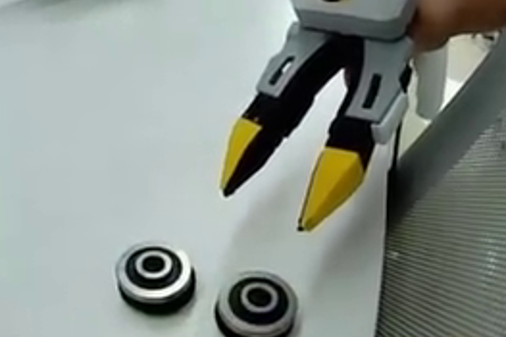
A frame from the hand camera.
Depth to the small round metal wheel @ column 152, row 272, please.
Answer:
About 21.5cm.
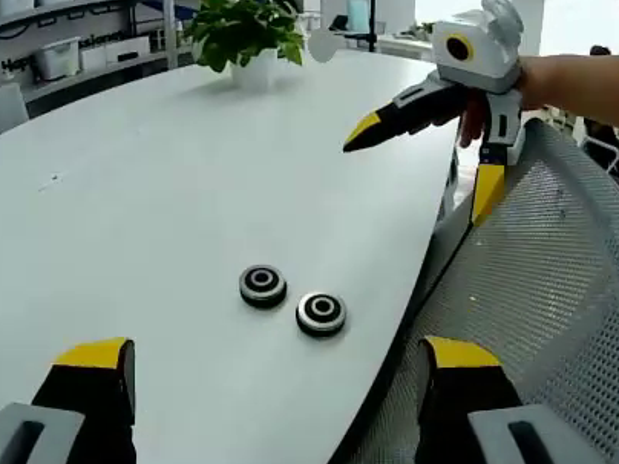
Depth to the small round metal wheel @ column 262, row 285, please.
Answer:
About 28.3cm.
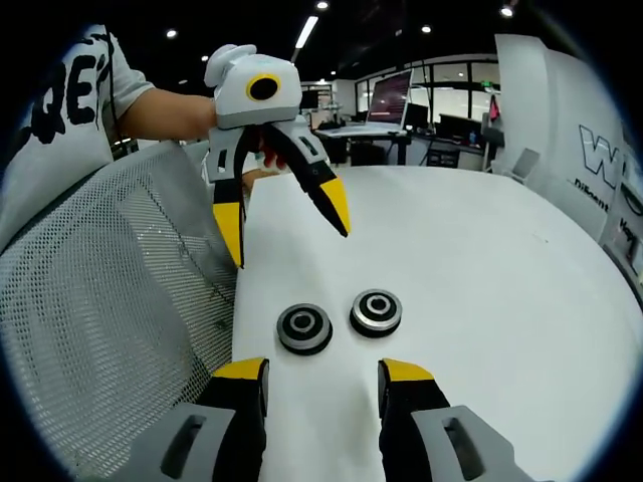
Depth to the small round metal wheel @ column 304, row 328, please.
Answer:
About 15.3cm.
